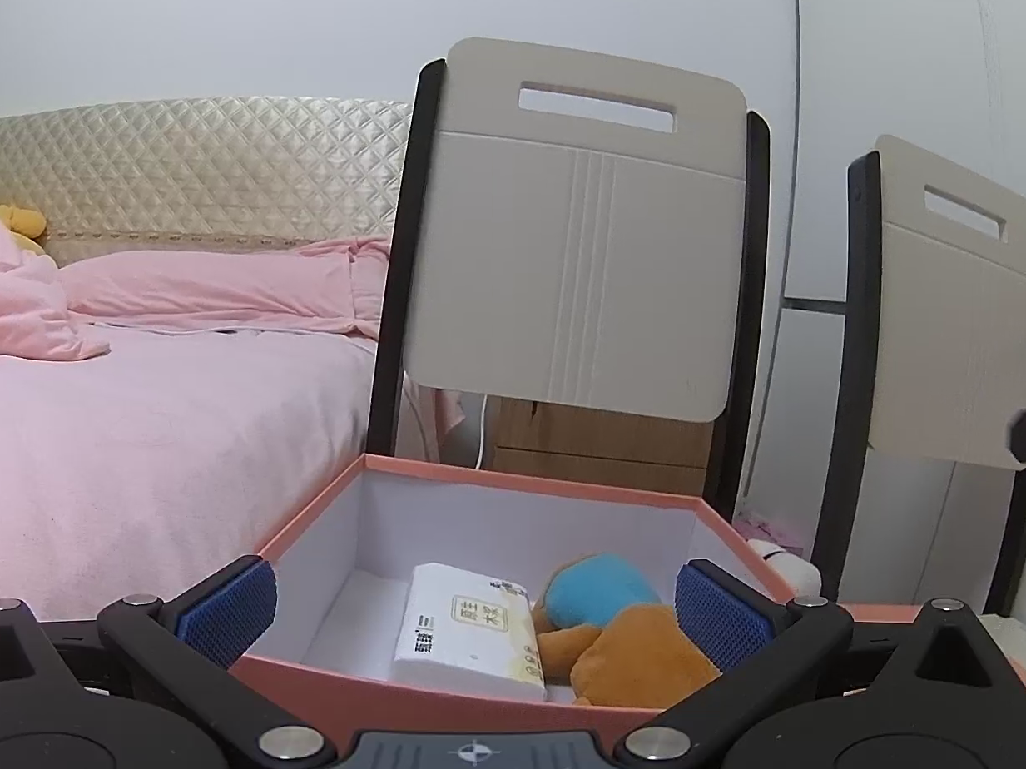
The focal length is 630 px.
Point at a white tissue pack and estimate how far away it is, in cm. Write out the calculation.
Location: (468, 634)
Endpoints: (403, 619), (537, 650)
Apparent size = √((537 - 403)² + (650 - 619)²) = 138 px
Actual size ≈ 8.2 cm
Depth = focal length · actual size / apparent size = 630 · 8.2 / 138 = 37.4 cm
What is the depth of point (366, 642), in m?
0.433
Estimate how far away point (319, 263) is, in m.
1.024
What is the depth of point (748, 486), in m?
1.484
